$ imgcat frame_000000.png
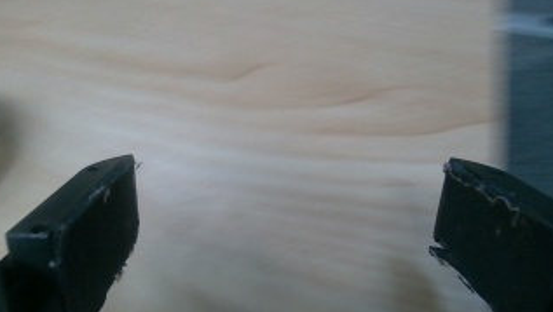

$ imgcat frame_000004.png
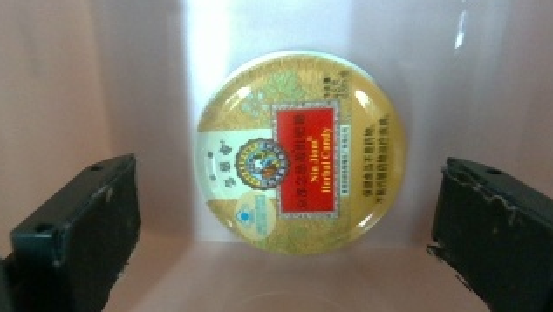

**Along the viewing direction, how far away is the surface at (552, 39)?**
The surface at (552, 39) sits about 13.6 centimetres away.

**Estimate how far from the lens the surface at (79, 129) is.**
It's about 15.1 centimetres away.

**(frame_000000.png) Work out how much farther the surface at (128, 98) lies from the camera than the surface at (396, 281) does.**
Roughly 5.0 centimetres farther from the camera.

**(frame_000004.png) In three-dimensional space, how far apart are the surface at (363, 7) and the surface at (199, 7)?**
Roughly 5.8 centimetres.

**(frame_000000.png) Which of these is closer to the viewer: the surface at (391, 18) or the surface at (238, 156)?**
The surface at (238, 156) is closest.

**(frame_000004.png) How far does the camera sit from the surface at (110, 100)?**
14.7 centimetres or so.

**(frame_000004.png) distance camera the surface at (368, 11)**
The depth is 13.4 centimetres.

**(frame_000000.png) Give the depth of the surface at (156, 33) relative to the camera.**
18.5 centimetres.

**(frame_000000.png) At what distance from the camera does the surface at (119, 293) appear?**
About 11.1 centimetres from the camera.

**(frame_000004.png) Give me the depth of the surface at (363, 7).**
Close to 13.4 centimetres.

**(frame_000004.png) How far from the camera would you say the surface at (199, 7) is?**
The depth is 13.5 centimetres.

